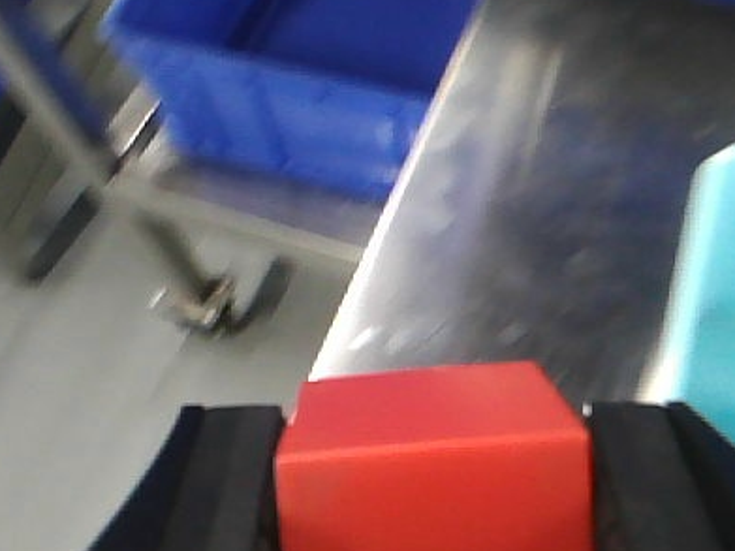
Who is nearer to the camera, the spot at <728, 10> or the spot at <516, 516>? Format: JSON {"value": "spot at <516, 516>"}
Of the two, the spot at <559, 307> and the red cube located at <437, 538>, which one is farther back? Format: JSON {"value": "spot at <559, 307>"}
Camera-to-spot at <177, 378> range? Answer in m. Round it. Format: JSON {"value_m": 1.31}
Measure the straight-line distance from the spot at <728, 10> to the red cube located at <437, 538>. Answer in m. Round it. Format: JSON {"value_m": 0.46}
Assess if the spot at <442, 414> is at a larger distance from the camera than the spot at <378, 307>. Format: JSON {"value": false}
